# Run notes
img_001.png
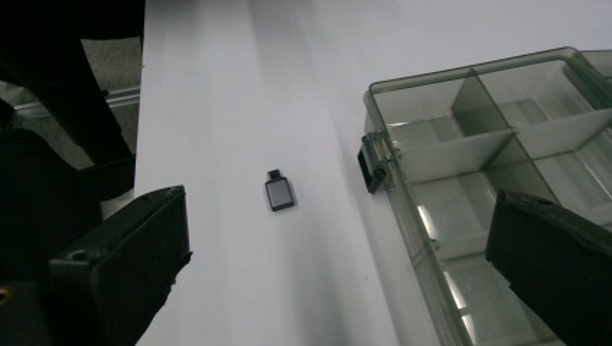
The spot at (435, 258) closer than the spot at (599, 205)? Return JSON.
{"answer": true}
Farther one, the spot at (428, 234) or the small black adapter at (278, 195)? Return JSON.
{"answer": "small black adapter at (278, 195)"}
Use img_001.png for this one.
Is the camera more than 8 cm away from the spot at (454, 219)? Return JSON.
{"answer": true}
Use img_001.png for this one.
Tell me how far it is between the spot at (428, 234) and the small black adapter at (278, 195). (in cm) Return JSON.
{"answer_cm": 8.9}
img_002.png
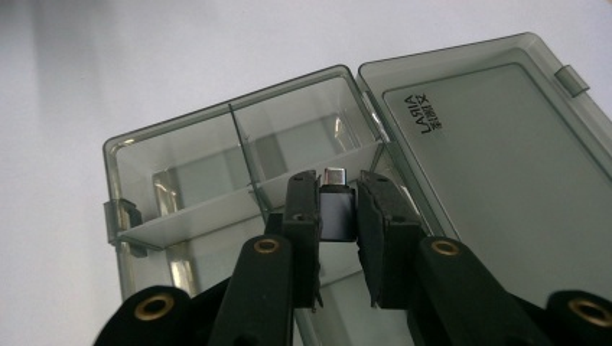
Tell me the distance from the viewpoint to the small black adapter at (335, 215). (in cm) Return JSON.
{"answer_cm": 8.9}
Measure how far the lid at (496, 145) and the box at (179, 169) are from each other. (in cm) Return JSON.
{"answer_cm": 19.1}
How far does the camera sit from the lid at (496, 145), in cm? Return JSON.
{"answer_cm": 18.6}
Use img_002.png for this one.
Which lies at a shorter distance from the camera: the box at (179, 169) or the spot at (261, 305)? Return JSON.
{"answer": "spot at (261, 305)"}
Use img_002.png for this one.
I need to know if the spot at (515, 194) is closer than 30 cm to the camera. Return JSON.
{"answer": true}
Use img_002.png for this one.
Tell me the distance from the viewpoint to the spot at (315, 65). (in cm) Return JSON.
{"answer_cm": 21.7}
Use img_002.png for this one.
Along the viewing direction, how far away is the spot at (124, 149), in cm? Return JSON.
{"answer_cm": 15.6}
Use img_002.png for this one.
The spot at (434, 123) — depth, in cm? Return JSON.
{"answer_cm": 18.3}
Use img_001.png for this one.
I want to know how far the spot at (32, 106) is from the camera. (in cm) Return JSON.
{"answer_cm": 123.3}
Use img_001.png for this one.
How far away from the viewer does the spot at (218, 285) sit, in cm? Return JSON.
{"answer_cm": 17.4}
